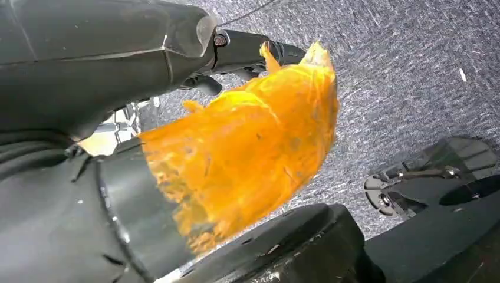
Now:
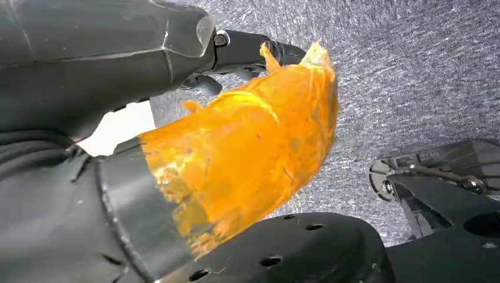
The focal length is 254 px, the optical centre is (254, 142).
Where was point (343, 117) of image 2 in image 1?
hidden
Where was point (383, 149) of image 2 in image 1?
[372, 165]
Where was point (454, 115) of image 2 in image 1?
[424, 120]
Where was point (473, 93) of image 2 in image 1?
[434, 98]
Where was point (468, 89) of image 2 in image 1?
[428, 95]
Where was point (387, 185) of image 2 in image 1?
[384, 198]
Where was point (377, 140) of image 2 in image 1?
[364, 158]
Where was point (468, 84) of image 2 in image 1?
[427, 91]
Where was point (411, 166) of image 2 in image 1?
[400, 174]
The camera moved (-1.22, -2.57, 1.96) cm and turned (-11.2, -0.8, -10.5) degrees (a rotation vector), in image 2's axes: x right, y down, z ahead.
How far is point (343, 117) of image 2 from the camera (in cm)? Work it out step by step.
In image 1: hidden, so can't triangulate
Depth: about 59.2 cm
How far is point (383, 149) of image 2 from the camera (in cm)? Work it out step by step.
In image 1: (372, 165)
Lens distortion: small
With the camera's turn undone = (372, 165) rotated by (11.2, 0.8, 10.5) degrees = (374, 137)
Disparity in y = 137 - 149 = -12 px
Pixels from centre = 137 - 142 = -5 px
Depth = (focal length * move down - pixels from centre * move ahead) / disparity = (254 * (-2.57) - (-5) * 1.96) / (-12) = (-652.78 - (-9.8)) / (-12) = -642.98 / (-12) = 53.6 cm
